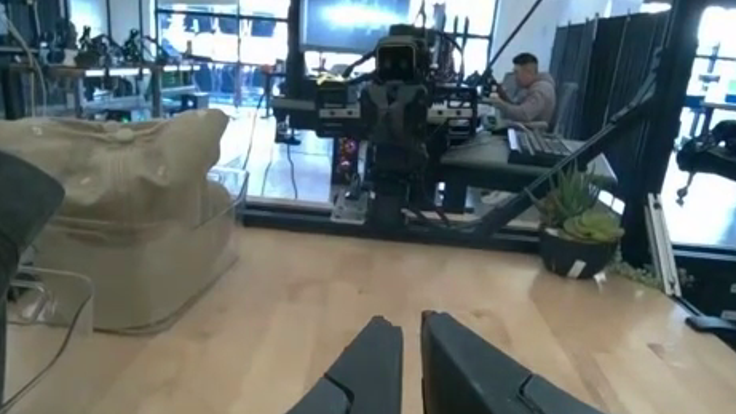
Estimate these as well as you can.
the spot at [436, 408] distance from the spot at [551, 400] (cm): 2.8
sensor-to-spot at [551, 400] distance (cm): 6.6
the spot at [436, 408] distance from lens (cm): 8.9
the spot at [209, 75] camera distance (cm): 433.8
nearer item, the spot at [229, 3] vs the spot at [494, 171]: spot at [494, 171]
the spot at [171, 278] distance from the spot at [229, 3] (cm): 444.1
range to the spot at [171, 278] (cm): 47.3
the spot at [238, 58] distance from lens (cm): 429.8
